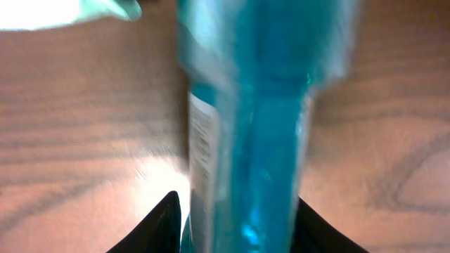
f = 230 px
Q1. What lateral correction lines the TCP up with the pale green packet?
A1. Left 8.9 cm

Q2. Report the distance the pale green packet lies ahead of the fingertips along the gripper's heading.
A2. 4.1 cm

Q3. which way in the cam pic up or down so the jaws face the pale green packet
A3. Up

